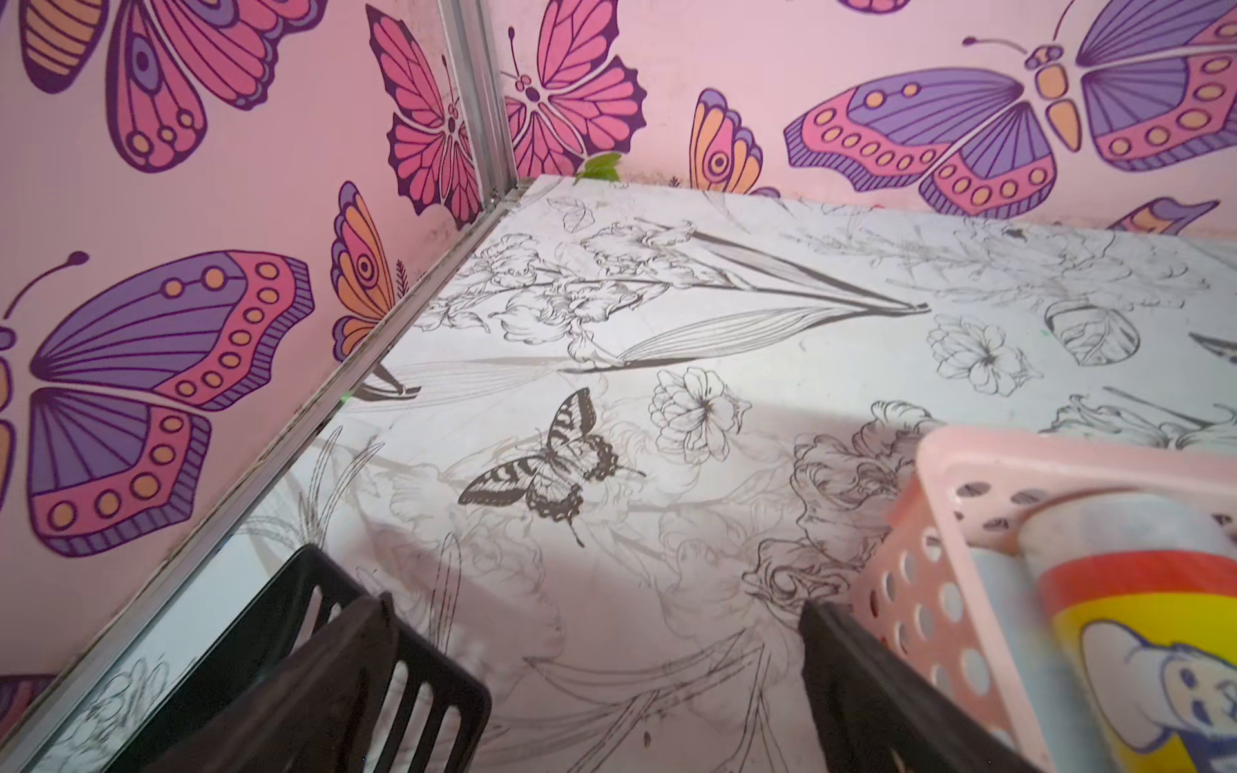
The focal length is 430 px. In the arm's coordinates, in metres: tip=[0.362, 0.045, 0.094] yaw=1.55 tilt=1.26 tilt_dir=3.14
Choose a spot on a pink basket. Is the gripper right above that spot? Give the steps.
Pink basket: pixel (986, 473)
Going straight down, the gripper lands at: (608, 708)
Gap right in the picture ≈ 0.112 m
Gap up in the picture ≈ 0.039 m
Picture right, in the arm's axes = (cos(yaw), sin(yaw)) = (cos(1.55), sin(1.55)) = (0.021, 1.000)
Picture up, in the arm's axes = (-sin(yaw), cos(yaw)) = (-1.000, 0.021)
Move = gap right × picture right + gap up × picture up = 0.112 × (0.021, 1.000) + 0.039 × (-1.000, 0.021) = (-0.037, 0.113) m
New position = tip + move = (0.362, 0.045) + (-0.037, 0.113) = (0.325, 0.158) m
Length of the move = √((-0.037)² + 0.113²) = 0.119 m
Lined up (within 0.02 m)? 0.119 ≥ 0.02, so no
